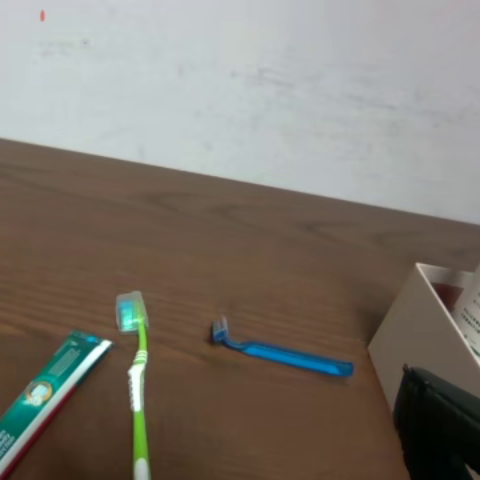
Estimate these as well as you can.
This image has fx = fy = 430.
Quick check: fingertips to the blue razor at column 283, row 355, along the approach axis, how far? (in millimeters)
190 millimeters
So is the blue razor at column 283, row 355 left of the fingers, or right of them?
right
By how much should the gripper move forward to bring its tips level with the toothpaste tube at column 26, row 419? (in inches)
4.0 inches
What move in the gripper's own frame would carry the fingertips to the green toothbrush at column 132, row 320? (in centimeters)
3.7 centimeters to the left, 12.8 centimeters down and 20.0 centimeters forward
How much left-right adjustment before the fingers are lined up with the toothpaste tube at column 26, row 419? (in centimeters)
8.6 centimeters to the left
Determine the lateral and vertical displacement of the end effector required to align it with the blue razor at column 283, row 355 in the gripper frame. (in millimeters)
78 millimeters to the right and 153 millimeters down
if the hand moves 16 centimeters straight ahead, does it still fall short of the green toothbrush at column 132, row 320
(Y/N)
Y
